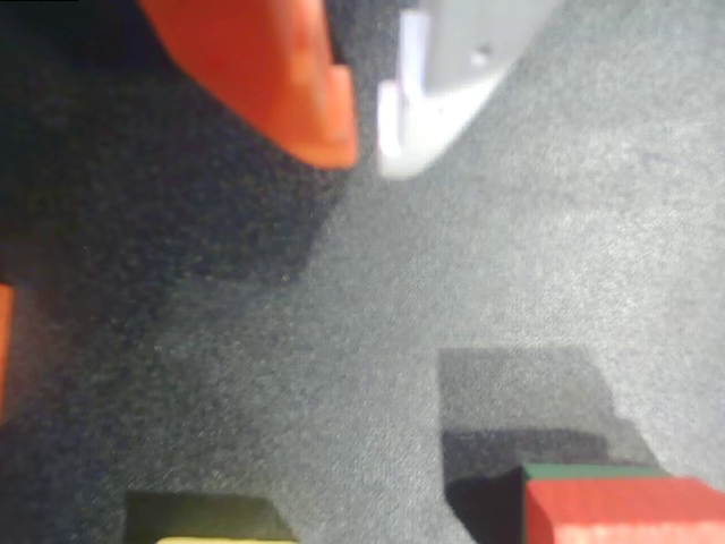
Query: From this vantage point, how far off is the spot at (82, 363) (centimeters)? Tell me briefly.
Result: The spot at (82, 363) is at a depth of 14.6 centimeters.
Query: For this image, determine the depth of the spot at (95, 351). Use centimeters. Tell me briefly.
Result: Relative to the camera, the spot at (95, 351) sits at a depth of 14.6 centimeters.
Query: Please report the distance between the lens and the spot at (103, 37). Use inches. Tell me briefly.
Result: Relative to the camera, the spot at (103, 37) sits at a depth of 5.7 inches.
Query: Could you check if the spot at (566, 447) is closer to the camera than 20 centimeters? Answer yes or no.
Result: Yes.
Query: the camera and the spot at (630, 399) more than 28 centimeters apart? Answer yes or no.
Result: No.
